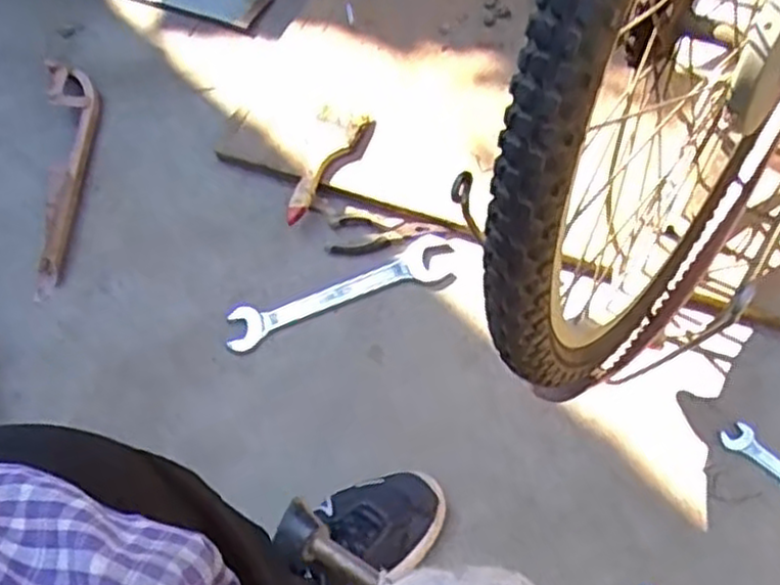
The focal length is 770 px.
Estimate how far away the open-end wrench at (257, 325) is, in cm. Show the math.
Edge pixels: (228, 341), (452, 262)
Real span parallel to the image plane ≈ 28.3 cm
Span in the image = √((452 − 228)² + (341 − 262)²) = 238 px
Distance from the camera = focal length × real span ÷ span in the image = 770 × 28.3 ÷ 238 = 91.6 cm
